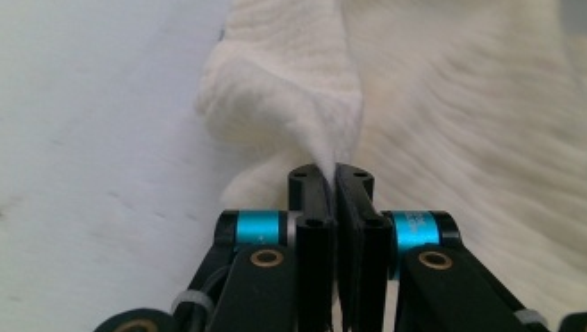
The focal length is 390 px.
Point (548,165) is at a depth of 7 in.
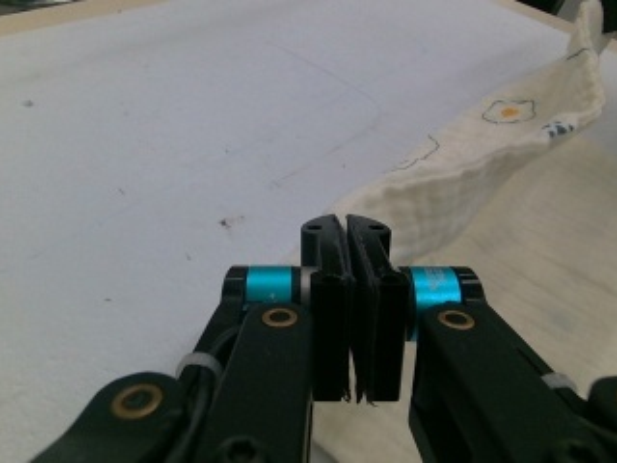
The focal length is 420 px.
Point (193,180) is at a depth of 9 in.
